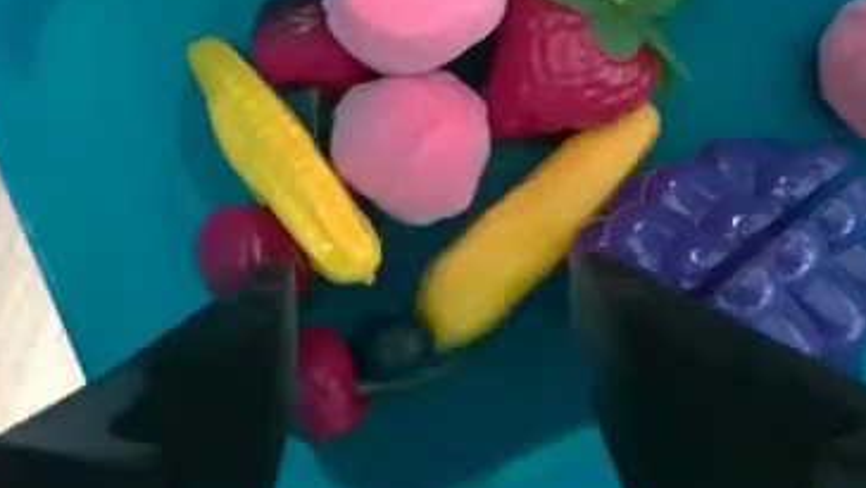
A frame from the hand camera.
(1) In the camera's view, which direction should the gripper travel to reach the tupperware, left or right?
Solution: Left
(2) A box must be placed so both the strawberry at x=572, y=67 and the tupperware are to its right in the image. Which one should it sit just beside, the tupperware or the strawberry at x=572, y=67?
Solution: The tupperware
